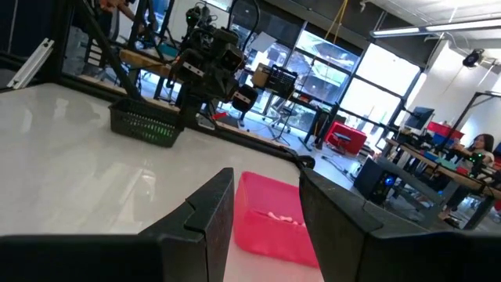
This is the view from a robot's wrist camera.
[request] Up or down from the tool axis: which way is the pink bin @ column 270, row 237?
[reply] Down
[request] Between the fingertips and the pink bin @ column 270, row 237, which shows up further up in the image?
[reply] The fingertips
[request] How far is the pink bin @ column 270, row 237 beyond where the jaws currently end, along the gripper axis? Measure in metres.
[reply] Approx. 0.181 metres
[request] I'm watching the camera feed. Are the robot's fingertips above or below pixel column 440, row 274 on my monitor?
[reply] Above
